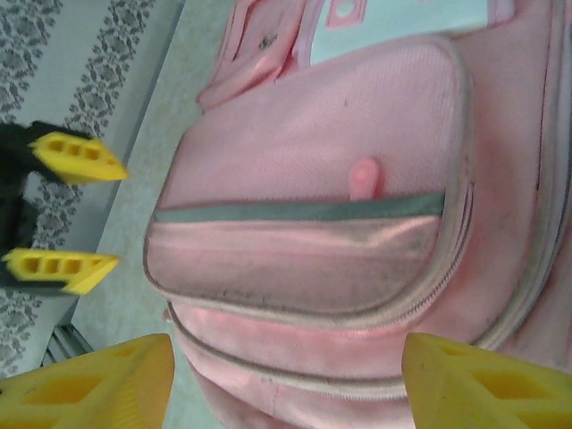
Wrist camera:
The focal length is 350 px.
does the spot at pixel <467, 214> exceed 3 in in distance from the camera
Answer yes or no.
Yes
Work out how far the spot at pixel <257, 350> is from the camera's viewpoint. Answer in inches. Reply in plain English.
From where the picture was taken, the spot at pixel <257, 350> is about 7.6 in away.
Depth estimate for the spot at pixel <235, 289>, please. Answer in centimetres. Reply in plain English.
The z-distance from the camera to the spot at pixel <235, 289> is 18.8 cm.
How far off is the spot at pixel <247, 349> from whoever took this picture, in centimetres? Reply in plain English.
Seen from the camera, the spot at pixel <247, 349> lies at a depth of 20.0 cm.
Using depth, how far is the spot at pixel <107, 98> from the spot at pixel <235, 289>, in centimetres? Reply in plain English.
The 3D distance between the spot at pixel <107, 98> and the spot at pixel <235, 289> comes to 63.7 cm.
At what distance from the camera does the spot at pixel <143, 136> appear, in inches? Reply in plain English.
The spot at pixel <143, 136> appears at a camera distance of 24.8 in.
